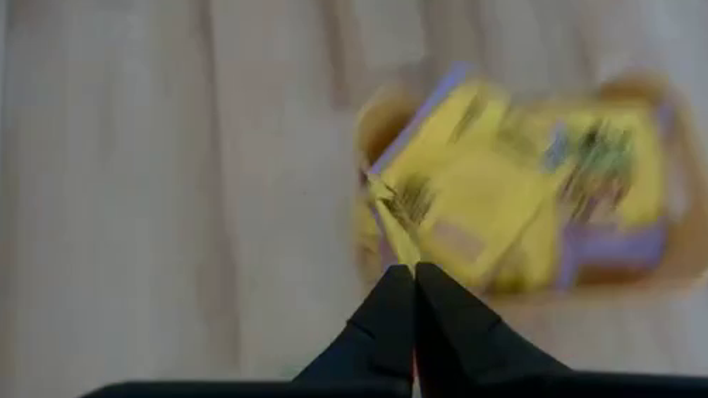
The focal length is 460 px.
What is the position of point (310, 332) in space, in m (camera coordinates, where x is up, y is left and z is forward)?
(-0.071, 0.023, 0.243)

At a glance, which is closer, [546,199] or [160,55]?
[546,199]

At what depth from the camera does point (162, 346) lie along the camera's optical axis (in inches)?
9.65

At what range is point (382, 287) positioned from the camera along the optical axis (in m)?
0.090

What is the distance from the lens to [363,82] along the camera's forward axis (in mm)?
282

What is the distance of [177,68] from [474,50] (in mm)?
186

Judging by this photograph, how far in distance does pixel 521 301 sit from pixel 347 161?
0.401ft

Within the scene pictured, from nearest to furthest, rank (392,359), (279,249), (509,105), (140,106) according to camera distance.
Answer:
(392,359), (509,105), (279,249), (140,106)

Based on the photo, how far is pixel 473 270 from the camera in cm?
19.8

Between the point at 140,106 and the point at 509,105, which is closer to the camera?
the point at 509,105

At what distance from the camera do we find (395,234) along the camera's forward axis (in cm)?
20.2

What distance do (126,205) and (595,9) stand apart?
311 mm

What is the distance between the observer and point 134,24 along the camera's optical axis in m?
0.301

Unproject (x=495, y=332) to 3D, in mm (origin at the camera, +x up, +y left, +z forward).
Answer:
(-20, -22, 70)

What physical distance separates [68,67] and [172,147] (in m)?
0.094

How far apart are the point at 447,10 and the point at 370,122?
0.129 metres

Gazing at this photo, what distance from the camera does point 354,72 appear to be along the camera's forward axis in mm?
284

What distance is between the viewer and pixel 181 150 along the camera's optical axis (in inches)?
10.85

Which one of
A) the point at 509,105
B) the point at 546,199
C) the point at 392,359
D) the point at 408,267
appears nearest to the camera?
the point at 392,359

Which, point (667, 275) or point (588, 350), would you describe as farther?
point (588, 350)

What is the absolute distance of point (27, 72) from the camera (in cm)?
29.6

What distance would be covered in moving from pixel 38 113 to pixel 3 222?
7.0cm

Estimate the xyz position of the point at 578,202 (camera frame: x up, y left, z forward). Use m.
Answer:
(-0.002, -0.098, 0.199)
